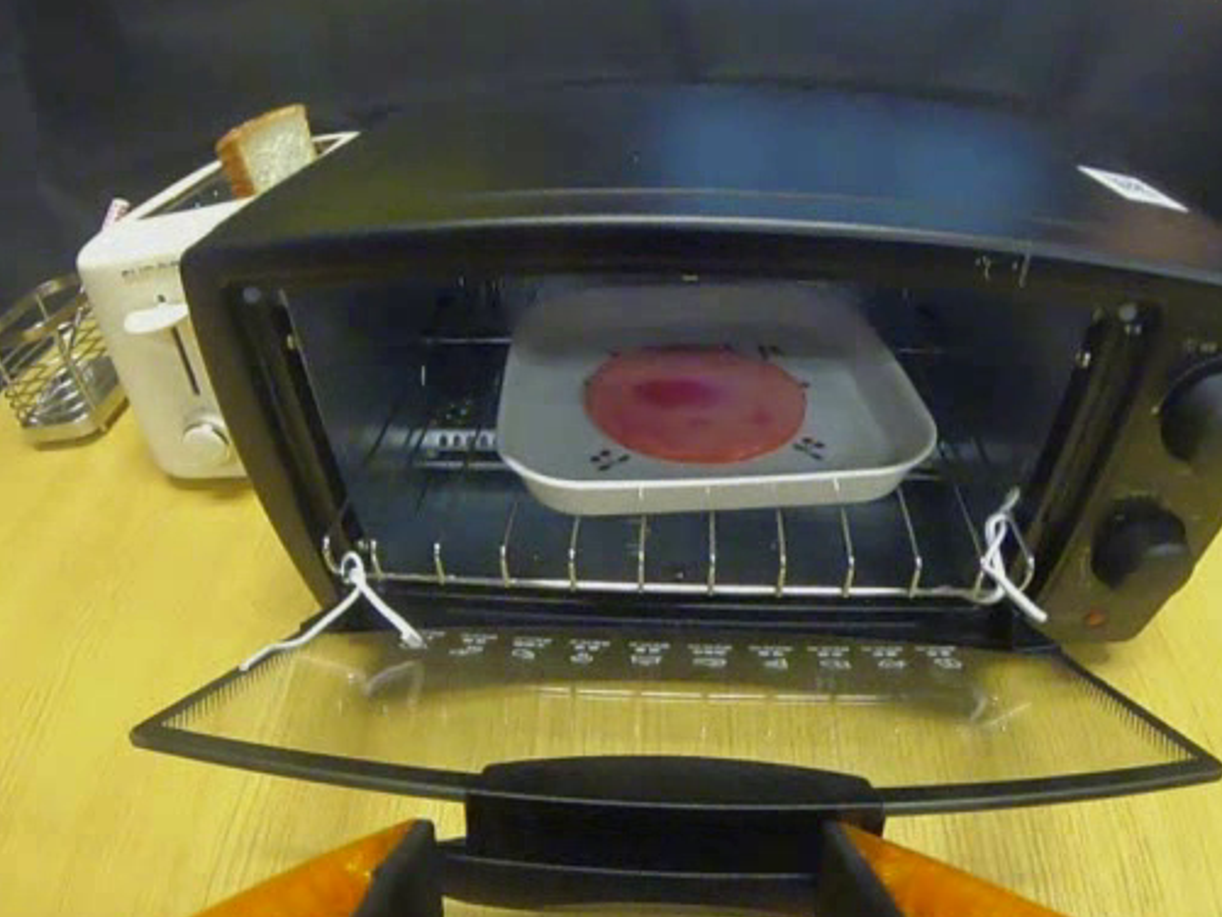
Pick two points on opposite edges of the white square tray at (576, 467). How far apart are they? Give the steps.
Real size ≈ 16.4 cm
Edge pixels: (498, 394), (925, 402)
Size in pixels = √((925 − 498)² + (402 − 394)²) = 427 px
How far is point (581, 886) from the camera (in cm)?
13.9
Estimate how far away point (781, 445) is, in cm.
27.6
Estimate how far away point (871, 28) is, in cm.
48.9
